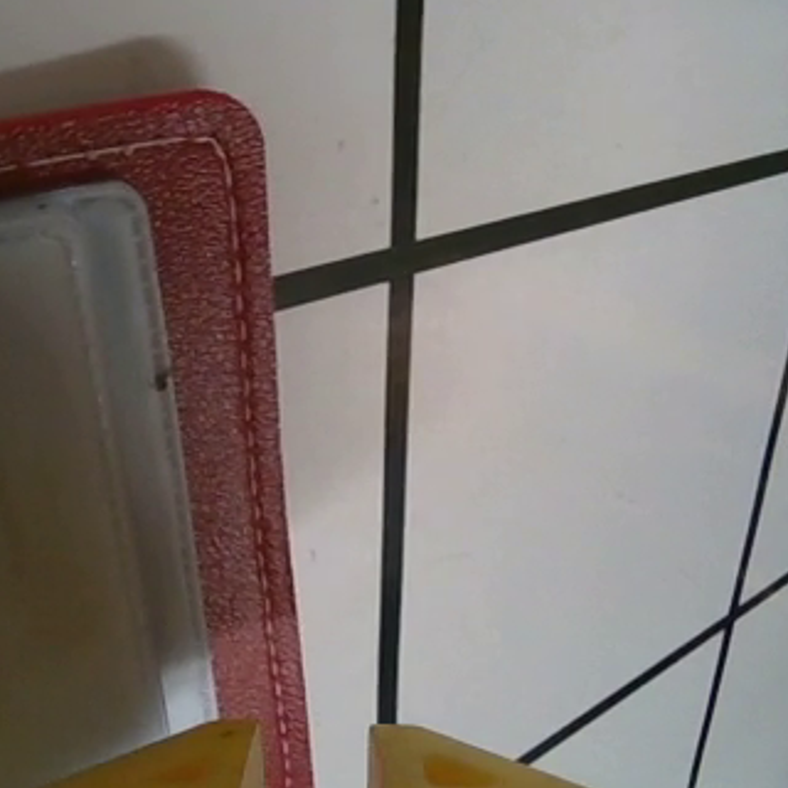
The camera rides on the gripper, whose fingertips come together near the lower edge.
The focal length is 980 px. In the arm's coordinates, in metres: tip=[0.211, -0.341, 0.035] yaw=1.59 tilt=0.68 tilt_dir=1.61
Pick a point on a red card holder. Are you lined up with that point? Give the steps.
Red card holder: pixel (188, 148)
Where the gripper would land if lowered vertically: (197, 660)
Offset right in the picture ~ 0.002 m
Offset up in the picture ~ 0.056 m
Picture right, in the arm's axes = (cos(yaw), sin(yaw)) = (cos(1.59), sin(1.59)) = (-0.019, 1.000)
Picture up, in the arm's axes = (-sin(yaw), cos(yaw)) = (-1.000, -0.019)
Move = offset right * picture right + offset up * picture up = 0.002 * (-0.019, 1.000) + 0.056 * (-1.000, -0.019) = (-0.056, 0.001) m
Target = tip + move = (0.211, -0.341) + (-0.056, 0.001) = (0.155, -0.340) m
Distance to move = sqrt((-0.056)**2 + 0.001**2) = 0.056 m
Lined up (within 0.02 m)? 0.056 >= 0.02, so no
